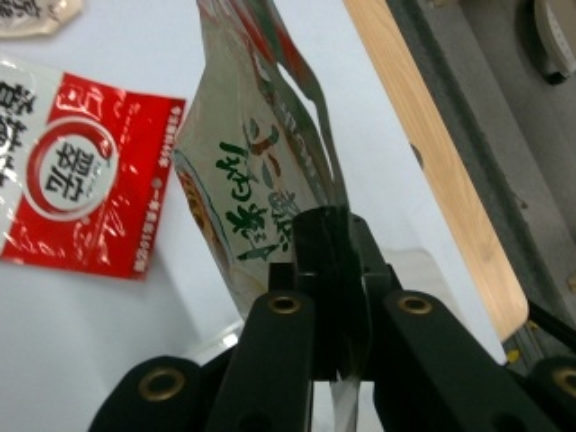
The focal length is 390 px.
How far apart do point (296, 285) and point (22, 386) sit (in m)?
0.281

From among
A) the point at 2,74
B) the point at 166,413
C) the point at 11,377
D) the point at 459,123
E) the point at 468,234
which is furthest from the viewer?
the point at 459,123

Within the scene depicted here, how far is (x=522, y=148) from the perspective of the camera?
1.470m

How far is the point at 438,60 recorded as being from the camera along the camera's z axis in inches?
54.88

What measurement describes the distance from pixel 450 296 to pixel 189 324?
0.704 ft

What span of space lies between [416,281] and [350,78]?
0.235 metres

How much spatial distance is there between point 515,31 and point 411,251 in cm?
171.9

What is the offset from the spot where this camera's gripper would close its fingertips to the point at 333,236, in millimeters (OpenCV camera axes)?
(1, -2, -22)

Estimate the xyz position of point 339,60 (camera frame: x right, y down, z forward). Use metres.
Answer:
(0.057, -0.173, 0.433)

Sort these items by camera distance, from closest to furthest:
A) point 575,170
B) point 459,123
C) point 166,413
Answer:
point 166,413, point 459,123, point 575,170

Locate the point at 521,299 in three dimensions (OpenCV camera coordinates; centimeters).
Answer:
(30.0, 10.8, 49.7)

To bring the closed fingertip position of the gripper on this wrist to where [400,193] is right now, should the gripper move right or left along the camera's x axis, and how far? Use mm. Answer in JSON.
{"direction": "right", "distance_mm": 114}

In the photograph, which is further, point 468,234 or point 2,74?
point 468,234

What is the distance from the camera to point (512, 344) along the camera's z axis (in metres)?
1.276

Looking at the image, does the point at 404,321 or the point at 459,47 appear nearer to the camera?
the point at 404,321

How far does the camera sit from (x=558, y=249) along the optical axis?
4.729 ft

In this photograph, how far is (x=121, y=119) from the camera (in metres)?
0.325

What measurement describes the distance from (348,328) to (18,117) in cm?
32.3

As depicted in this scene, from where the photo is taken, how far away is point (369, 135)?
1.404 feet

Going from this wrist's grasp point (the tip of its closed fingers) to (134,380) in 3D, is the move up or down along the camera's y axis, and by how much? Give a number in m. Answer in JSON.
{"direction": "down", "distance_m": 0.017}

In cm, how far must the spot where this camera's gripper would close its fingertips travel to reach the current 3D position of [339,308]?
3.3

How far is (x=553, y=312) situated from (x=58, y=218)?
1583 millimetres

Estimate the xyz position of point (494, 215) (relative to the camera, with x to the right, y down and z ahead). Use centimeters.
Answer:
(71.8, -0.3, 135.1)

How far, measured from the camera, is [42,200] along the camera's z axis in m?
0.293

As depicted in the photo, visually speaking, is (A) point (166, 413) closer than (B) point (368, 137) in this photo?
Yes

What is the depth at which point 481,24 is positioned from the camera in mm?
1525

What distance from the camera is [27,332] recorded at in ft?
0.907
